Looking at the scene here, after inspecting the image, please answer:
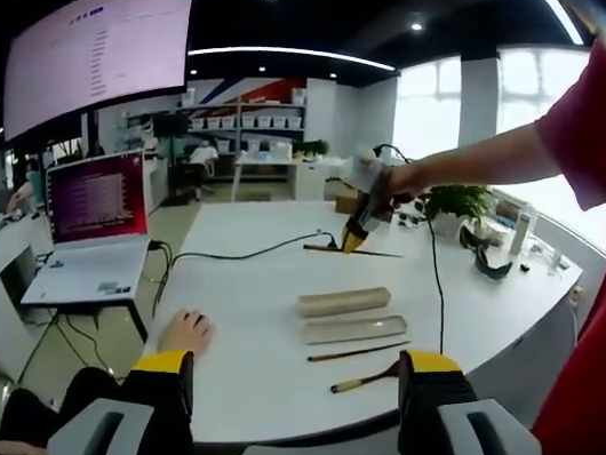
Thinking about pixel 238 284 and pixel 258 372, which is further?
pixel 238 284

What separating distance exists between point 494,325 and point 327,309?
486 mm

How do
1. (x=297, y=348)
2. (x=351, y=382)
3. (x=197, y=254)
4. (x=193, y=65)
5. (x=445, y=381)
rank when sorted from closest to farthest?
(x=445, y=381) < (x=351, y=382) < (x=297, y=348) < (x=197, y=254) < (x=193, y=65)

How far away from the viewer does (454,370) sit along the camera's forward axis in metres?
0.076

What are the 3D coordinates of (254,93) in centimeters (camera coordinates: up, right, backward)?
(339.7, -121.7, -534.4)

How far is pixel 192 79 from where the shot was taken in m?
4.917

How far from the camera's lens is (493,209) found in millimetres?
1693

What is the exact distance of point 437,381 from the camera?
72 millimetres

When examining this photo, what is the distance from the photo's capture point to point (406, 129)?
12.988 ft

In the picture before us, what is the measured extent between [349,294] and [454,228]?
77.0 cm

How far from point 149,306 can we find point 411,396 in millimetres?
1987

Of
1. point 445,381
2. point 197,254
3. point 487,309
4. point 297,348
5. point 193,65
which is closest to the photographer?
point 445,381

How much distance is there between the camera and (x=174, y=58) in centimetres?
38.9

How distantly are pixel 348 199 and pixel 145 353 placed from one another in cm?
107.8

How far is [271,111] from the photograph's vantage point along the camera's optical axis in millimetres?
5351

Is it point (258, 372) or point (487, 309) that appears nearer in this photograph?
point (258, 372)

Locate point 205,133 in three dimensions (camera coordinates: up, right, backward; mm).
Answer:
(2286, -2331, -5162)

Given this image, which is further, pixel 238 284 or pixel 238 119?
pixel 238 119

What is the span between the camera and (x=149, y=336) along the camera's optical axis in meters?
0.404

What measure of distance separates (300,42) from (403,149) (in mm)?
2859

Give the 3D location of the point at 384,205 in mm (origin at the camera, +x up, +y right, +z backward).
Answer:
(41, 145, -412)

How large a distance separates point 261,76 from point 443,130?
14.879 feet

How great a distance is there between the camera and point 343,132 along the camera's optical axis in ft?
19.126
